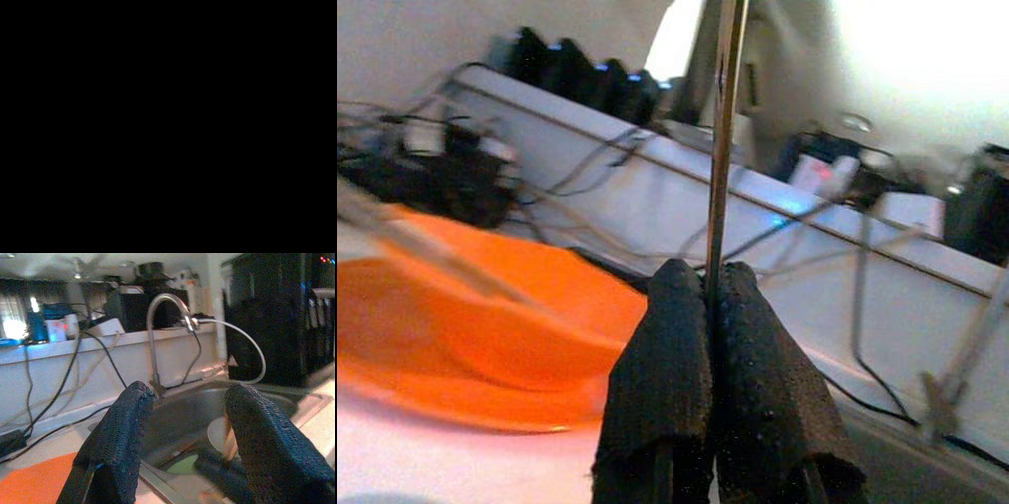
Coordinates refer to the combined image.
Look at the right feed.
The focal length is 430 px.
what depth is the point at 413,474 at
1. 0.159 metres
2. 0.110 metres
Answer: 1
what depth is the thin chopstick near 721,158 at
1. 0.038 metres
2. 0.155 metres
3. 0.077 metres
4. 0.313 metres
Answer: 3
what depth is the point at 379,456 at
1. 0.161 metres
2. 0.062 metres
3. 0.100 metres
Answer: 1
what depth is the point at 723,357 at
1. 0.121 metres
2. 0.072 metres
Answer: 2
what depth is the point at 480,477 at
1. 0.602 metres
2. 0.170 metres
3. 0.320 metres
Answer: 2
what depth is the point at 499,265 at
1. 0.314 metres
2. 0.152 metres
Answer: 1
